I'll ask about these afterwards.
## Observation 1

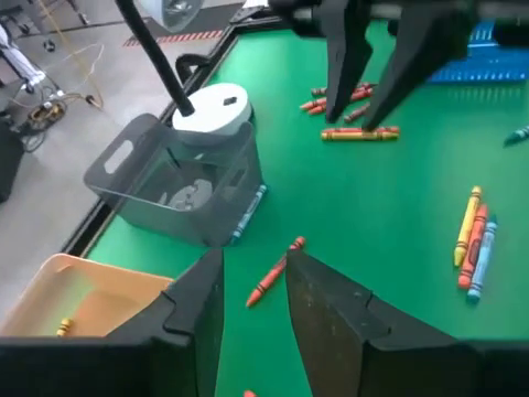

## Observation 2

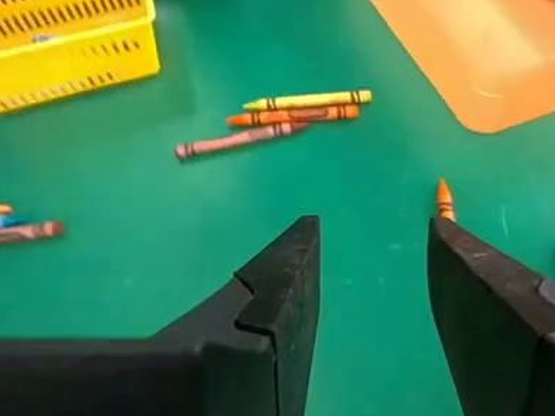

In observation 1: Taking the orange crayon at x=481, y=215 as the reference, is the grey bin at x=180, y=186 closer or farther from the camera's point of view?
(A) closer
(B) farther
(B)
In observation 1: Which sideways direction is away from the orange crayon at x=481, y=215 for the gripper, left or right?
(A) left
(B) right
(A)
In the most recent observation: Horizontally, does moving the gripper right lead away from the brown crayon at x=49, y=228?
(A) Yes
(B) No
(A)
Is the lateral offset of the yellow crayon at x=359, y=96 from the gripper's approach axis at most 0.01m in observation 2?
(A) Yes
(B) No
(B)
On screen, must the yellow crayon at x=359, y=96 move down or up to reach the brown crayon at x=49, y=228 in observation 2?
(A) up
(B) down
(B)
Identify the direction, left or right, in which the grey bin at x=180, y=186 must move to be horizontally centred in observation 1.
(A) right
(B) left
(A)
